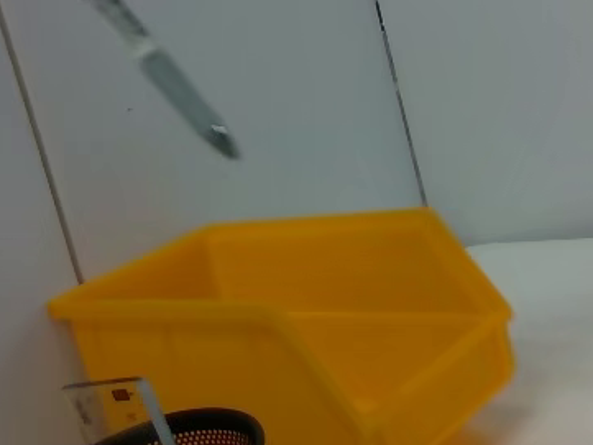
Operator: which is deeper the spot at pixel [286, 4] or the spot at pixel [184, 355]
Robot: The spot at pixel [286, 4].
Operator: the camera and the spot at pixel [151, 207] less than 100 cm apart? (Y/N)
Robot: Y.
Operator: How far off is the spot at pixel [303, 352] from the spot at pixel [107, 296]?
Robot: 18.6 cm.
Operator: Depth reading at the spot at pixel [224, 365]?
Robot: 50.6 cm.
